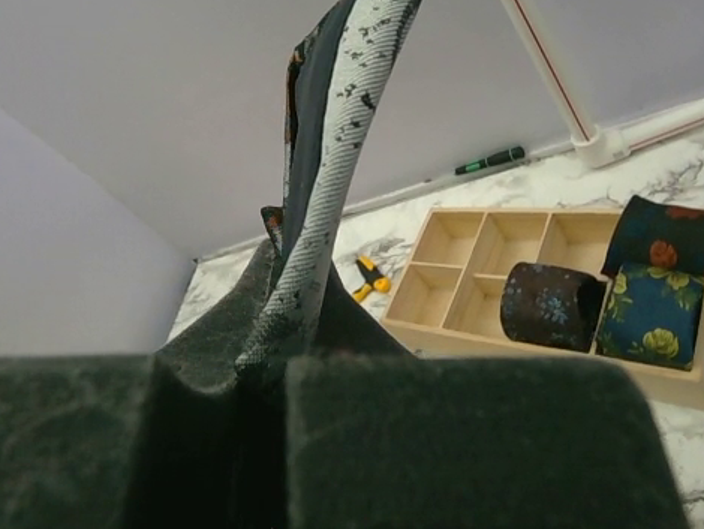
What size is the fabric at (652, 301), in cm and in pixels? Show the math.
Actual size ≈ 7.2 cm
Opposite edges: (642, 361), (659, 268)
Size in pixels = √((659 - 642)² + (361 - 268)²) = 95 px
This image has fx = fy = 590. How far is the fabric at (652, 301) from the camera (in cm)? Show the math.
Depth = focal length · actual size / size in pixels = 590 · 7.2 / 95 = 44.7 cm
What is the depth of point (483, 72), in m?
0.703
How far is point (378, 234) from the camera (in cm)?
82.6
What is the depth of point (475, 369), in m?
0.033
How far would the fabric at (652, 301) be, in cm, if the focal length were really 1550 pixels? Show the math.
Depth = focal length · actual size / size in pixels = 1550 · 7.2 / 95 = 117.5 cm
